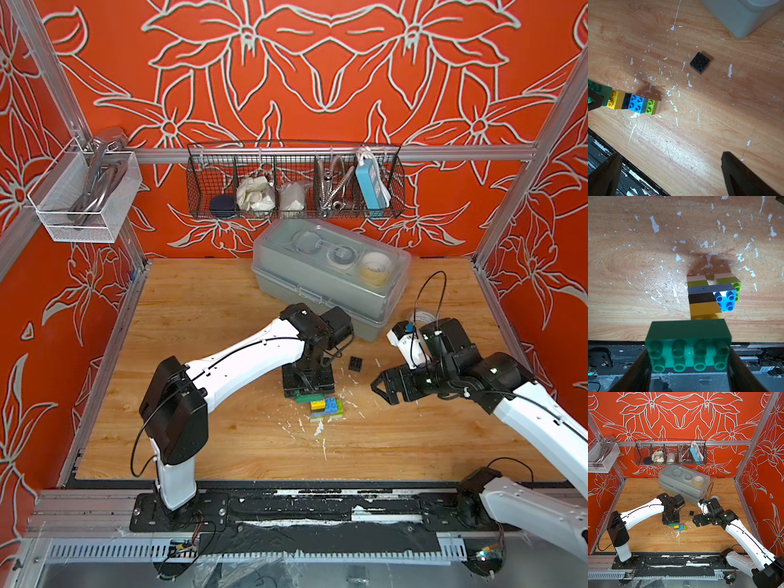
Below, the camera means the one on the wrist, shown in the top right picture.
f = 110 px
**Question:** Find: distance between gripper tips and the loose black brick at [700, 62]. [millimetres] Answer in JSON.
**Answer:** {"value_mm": 194}

